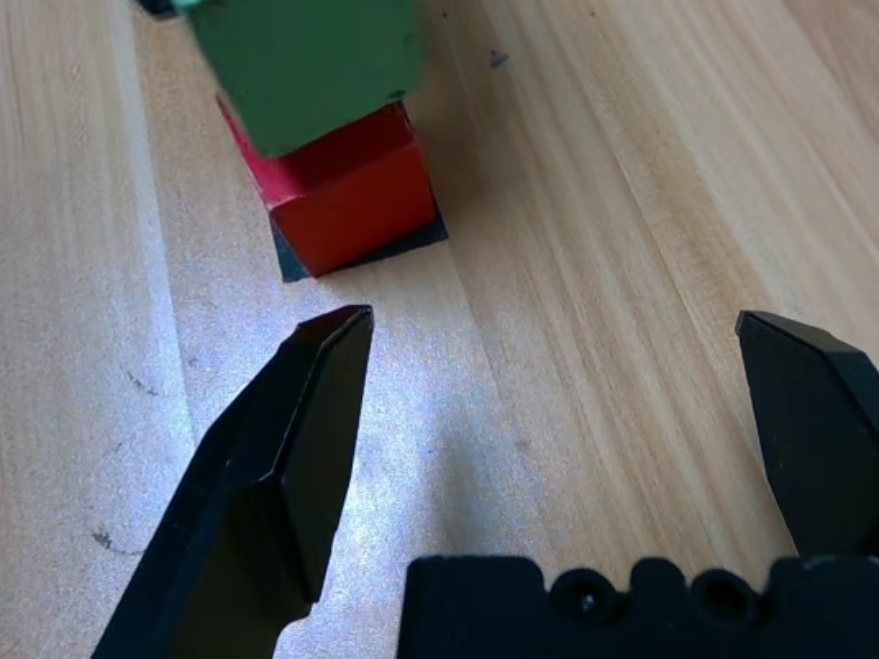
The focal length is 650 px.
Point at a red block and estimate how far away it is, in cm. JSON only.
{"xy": [346, 192], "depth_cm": 15.7}
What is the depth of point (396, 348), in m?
0.177
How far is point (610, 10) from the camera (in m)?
0.222
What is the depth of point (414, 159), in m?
0.160
